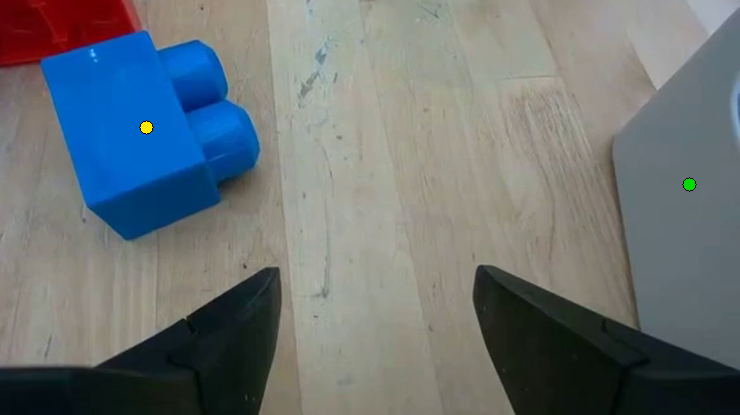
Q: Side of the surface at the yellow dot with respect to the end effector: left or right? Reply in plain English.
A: Looks like left.
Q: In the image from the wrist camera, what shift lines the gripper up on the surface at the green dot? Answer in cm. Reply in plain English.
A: Approximately 10.8 cm to the right and 1.7 cm up.
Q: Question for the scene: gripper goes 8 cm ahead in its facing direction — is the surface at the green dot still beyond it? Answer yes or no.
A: no
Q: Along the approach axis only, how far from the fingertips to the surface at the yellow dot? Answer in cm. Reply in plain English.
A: 4.0 cm forward.
